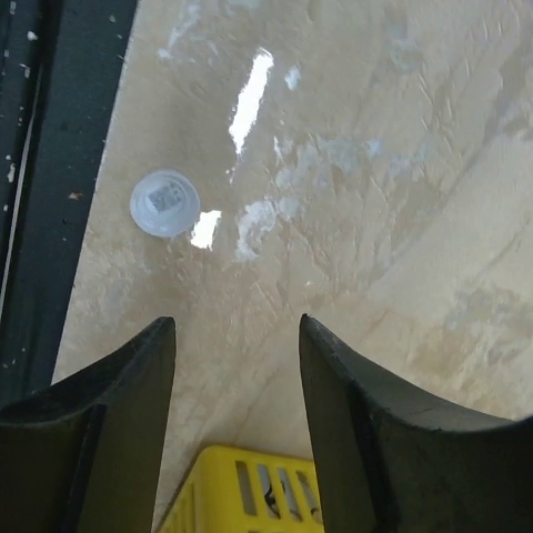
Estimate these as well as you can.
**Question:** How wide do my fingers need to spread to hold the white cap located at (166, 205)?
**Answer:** 3.3 centimetres.

